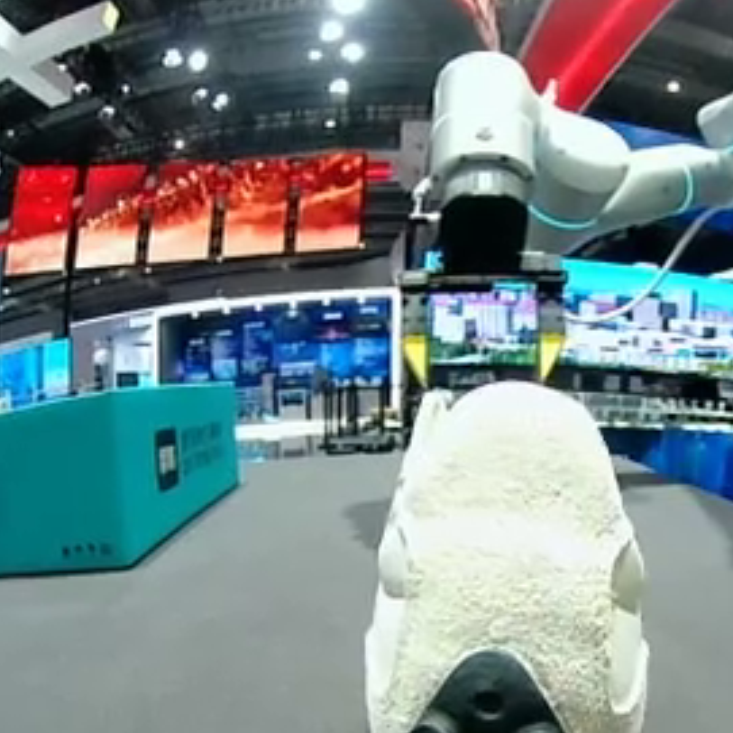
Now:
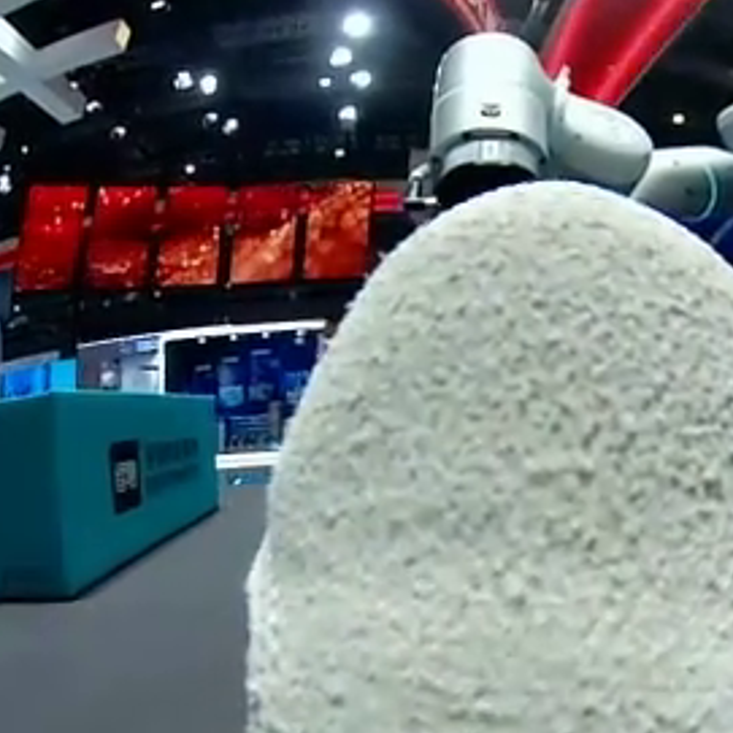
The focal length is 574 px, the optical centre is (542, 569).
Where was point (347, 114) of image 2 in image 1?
[338, 88]
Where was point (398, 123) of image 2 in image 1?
[390, 94]
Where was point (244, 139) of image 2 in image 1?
[235, 113]
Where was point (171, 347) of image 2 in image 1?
[164, 323]
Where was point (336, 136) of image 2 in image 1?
[327, 108]
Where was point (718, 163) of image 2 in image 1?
[695, 162]
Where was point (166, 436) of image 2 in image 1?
[197, 422]
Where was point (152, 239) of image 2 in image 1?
[142, 216]
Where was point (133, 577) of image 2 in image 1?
[180, 547]
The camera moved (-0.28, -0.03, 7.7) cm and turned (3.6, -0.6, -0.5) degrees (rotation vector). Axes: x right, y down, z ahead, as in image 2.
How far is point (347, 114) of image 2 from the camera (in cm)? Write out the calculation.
In image 1: (338, 88)
Lens distortion: too large to triangulate
Depth ≈ 417.0 cm
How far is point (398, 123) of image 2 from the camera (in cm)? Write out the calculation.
In image 1: (390, 94)
Lens distortion: too large to triangulate
Depth ≈ 439.7 cm
